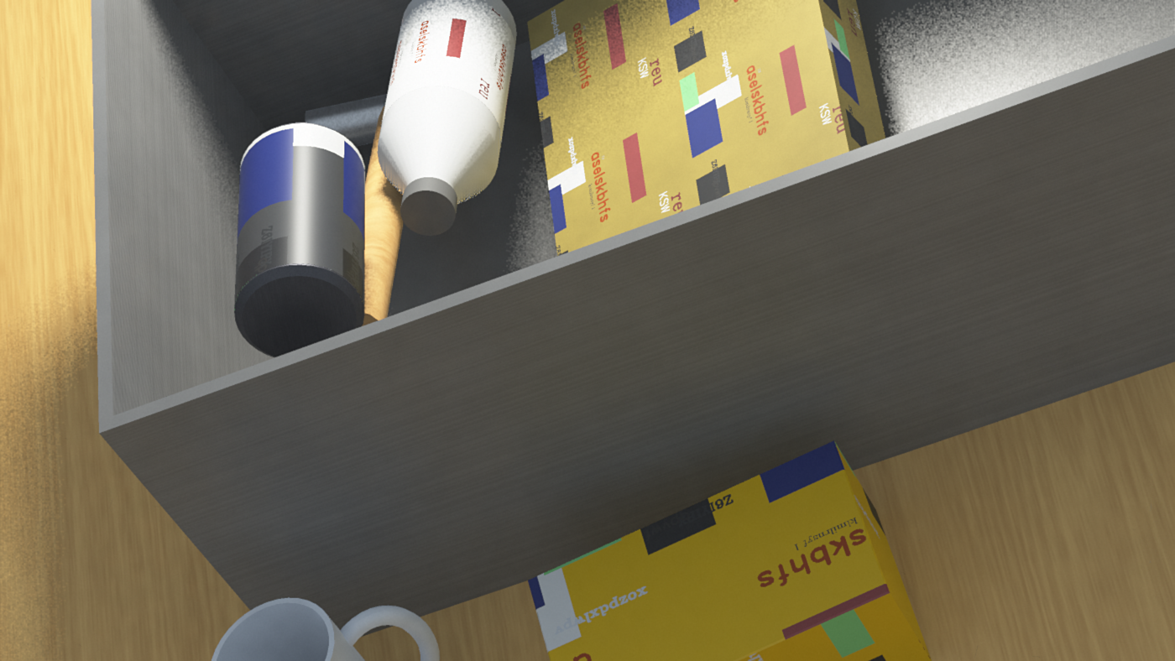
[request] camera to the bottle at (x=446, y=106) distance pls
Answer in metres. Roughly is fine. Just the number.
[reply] 2.1
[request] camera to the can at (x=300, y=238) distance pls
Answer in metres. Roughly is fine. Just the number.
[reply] 1.9
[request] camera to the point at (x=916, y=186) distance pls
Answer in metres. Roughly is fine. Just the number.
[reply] 1.8
